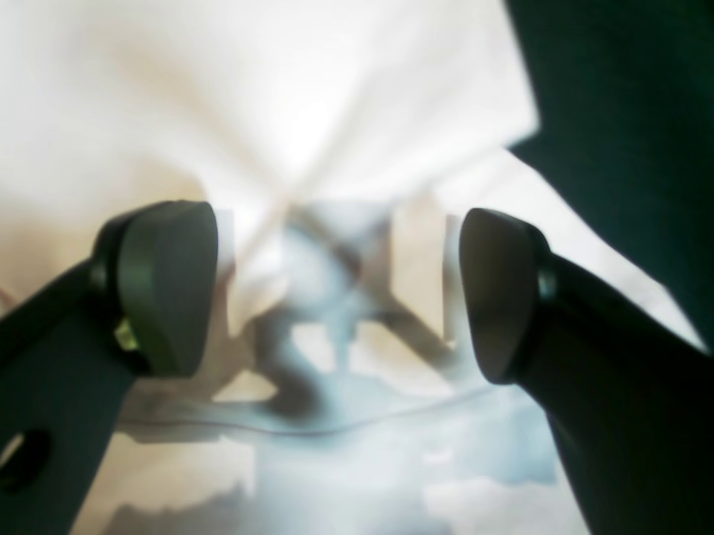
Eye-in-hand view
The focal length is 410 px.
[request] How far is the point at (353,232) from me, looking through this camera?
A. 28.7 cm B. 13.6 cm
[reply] B.
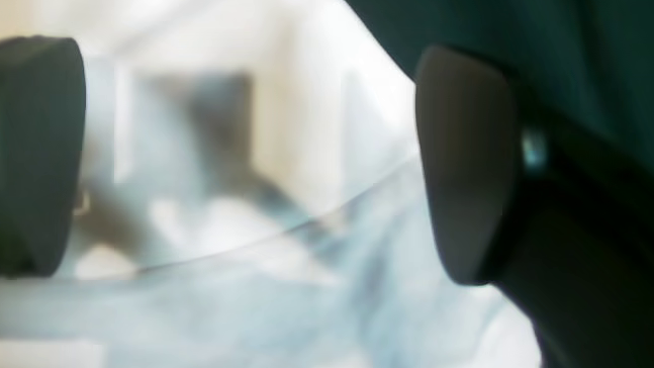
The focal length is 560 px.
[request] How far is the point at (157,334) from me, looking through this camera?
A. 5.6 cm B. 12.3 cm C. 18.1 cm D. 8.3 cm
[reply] C.
